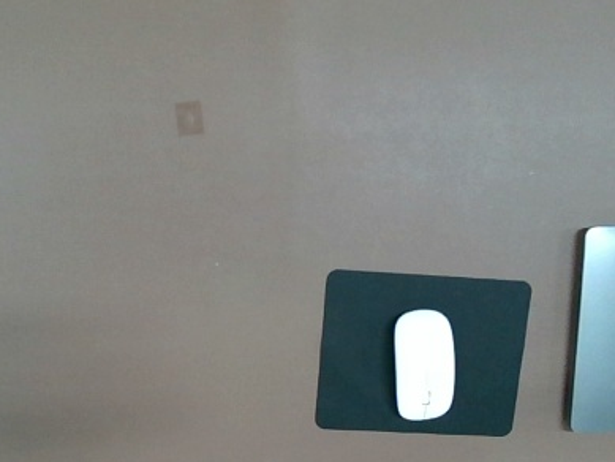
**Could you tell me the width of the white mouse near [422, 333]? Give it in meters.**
0.058m

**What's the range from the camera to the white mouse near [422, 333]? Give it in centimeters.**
59.4cm

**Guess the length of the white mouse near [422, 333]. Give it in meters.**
0.109m

